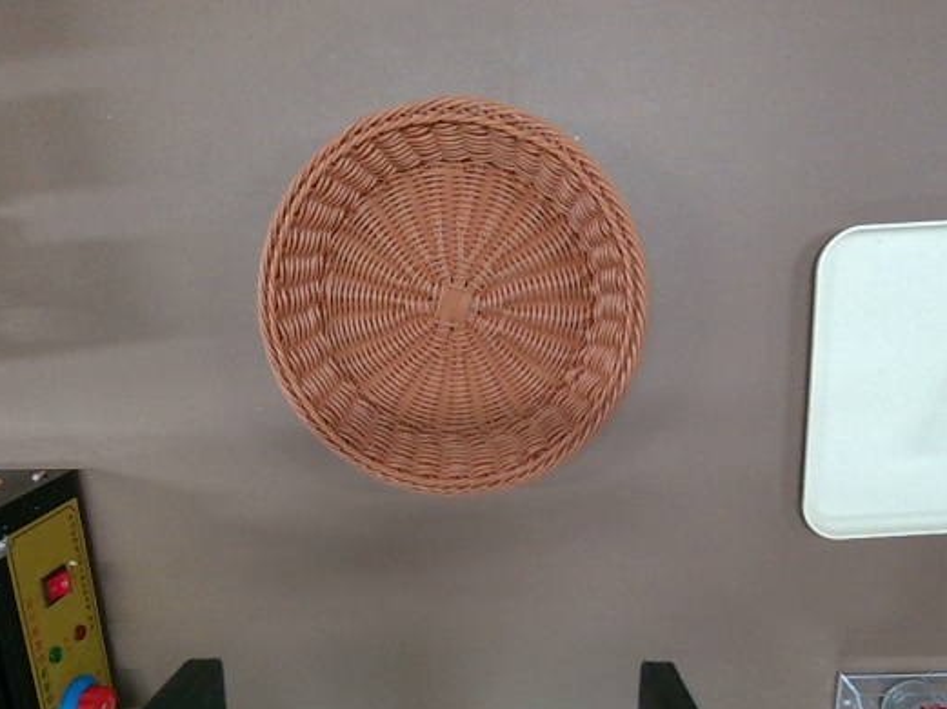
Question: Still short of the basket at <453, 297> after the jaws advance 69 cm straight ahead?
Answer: nope

